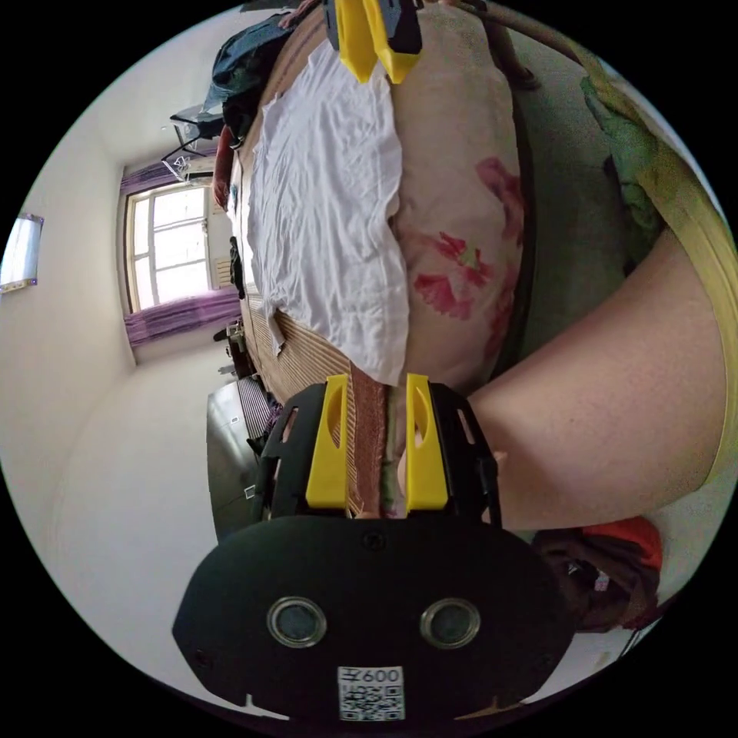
the surface at 377,499 depth: 378mm
the surface at 433,340 z distance from camera: 230mm
closer one (the surface at 455,214, the surface at 225,397): the surface at 455,214
estimated depth of the surface at 274,407: 1106mm
